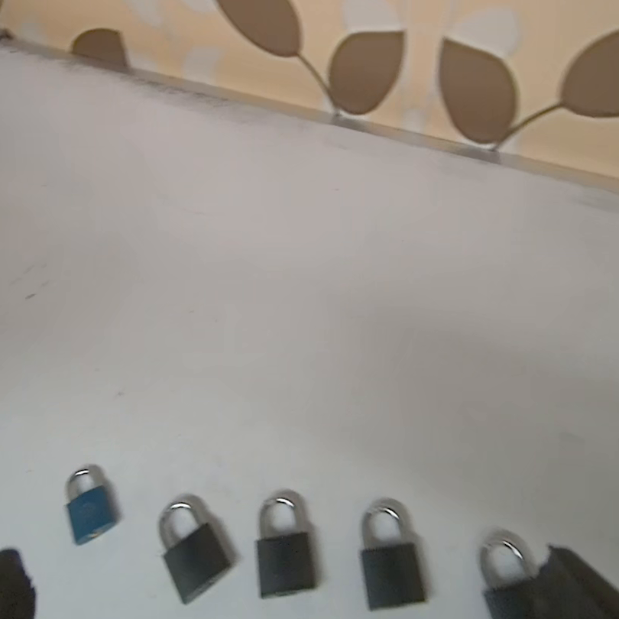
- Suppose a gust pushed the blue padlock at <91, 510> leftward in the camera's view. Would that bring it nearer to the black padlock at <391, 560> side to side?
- No
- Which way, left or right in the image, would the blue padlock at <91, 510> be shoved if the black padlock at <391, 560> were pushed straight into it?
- Left
